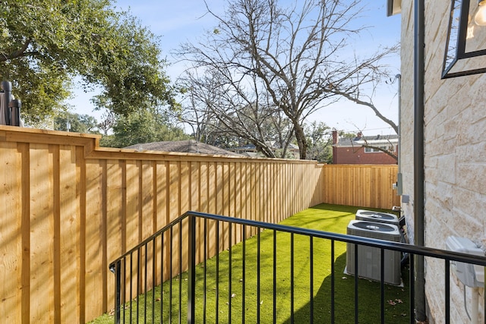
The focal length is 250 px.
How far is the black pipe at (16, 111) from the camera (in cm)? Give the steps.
Endpoints: (14, 98), (15, 126)
Real span ≈ 23.0 cm
Apparent span = √((15 − 14)² + (126 − 98)²) = 28 px
Distance from the camera = focal length × real span / apparent span = 250 × 23.0 / 28 = 205.4 cm
